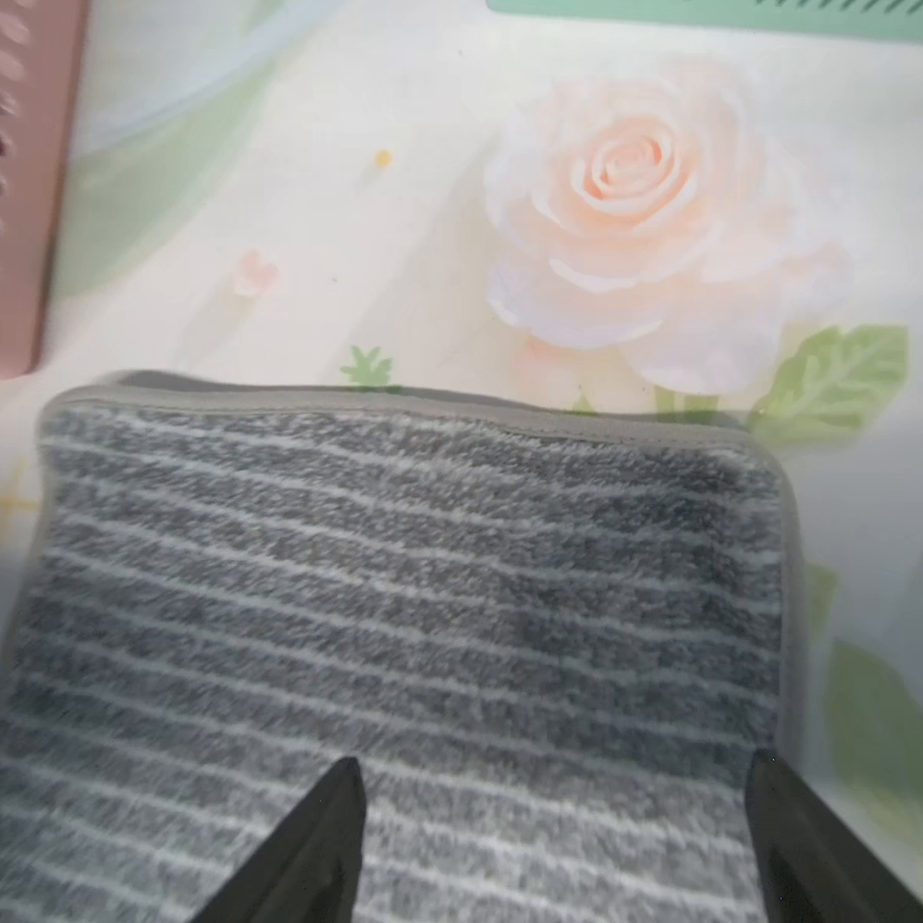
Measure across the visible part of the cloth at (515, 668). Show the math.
Physical size ≈ 25.7 cm
Edges: (3, 653), (802, 677)
Size in pixels = √((802 − 3)² + (677 − 653)²) = 799 px
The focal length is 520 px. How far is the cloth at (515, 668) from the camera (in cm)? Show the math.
Distance = focal length × physical size / size in pixels = 520 × 25.7 / 799 = 16.7 cm
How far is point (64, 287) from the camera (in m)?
0.196
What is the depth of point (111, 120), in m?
0.204
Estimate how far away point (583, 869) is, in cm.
14.1
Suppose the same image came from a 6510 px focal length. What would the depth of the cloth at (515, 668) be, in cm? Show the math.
Distance = focal length × physical size / size in pixels = 6510 × 25.7 / 799 = 209.4 cm
